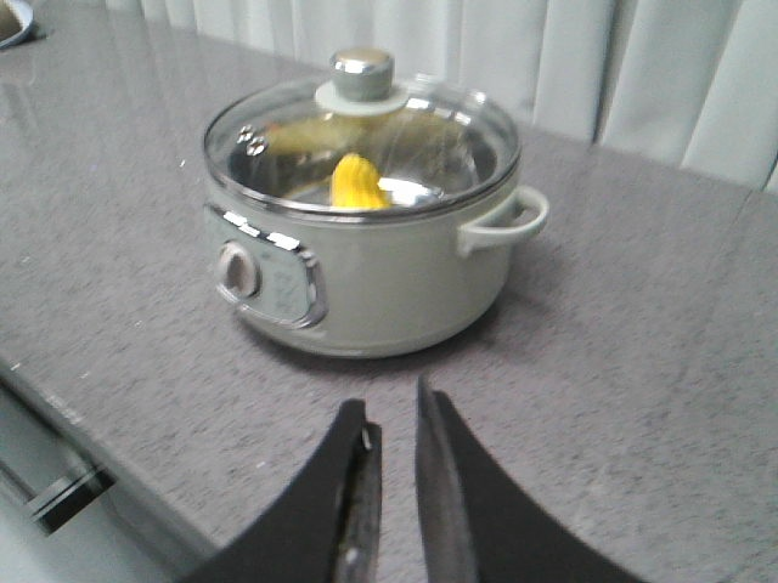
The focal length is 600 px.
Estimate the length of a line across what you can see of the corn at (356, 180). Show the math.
Real size ≈ 4.2 cm
Edges: (331, 180), (378, 180)
Size in pixels = 378 - 331 = 47 px
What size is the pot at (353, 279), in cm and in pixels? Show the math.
Real size ≈ 24.6 cm
Edges: (217, 280), (516, 135)
Size in pixels = sqrt((516 - 217)^2 + (280 - 135)^2) = 332 px
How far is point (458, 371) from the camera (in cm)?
45.4
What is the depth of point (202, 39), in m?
1.098
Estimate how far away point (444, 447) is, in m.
0.091
